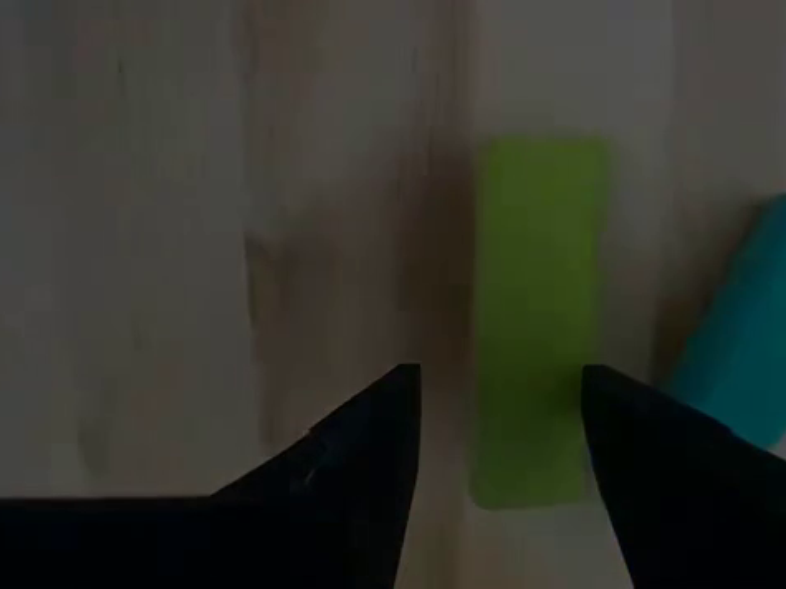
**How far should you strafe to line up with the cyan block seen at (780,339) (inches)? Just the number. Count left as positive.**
-2.1

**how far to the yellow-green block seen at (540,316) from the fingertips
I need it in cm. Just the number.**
1.7

